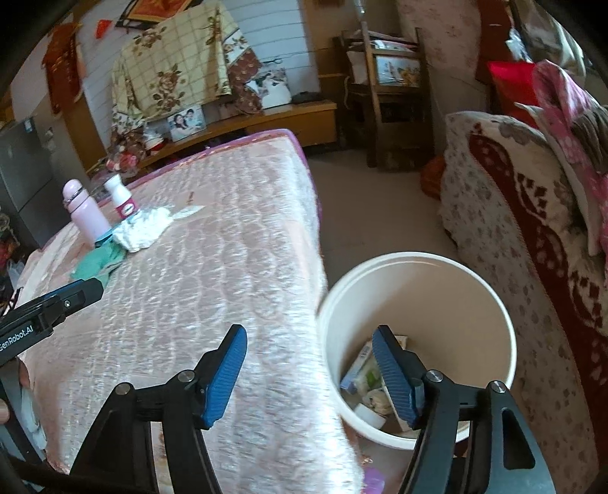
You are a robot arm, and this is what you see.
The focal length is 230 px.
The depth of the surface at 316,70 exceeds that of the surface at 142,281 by 90.9 cm.
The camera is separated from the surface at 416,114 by 105.7 cm.
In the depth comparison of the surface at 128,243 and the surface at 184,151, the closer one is the surface at 128,243.
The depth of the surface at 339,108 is 133.9 cm.
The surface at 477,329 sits 27.3 cm from the camera.
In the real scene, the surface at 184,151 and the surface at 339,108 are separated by 109.0 cm, point to point.
